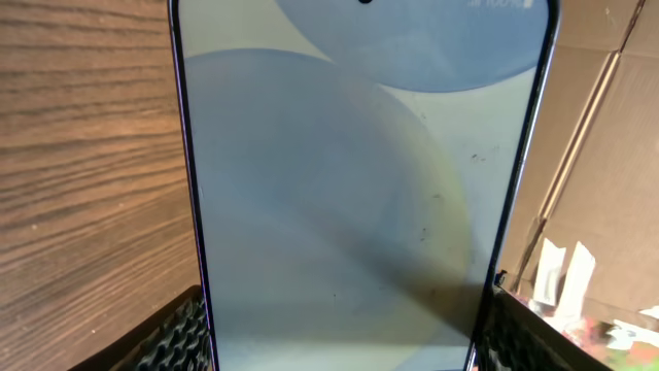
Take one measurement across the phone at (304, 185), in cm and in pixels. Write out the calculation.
Real size ~ 7.3 cm
Edge pixels: (189, 185), (516, 185)
Size in pixels = 516 - 189 = 327 px
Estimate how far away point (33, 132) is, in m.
0.130
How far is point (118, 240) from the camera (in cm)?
18.2
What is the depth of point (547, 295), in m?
0.852
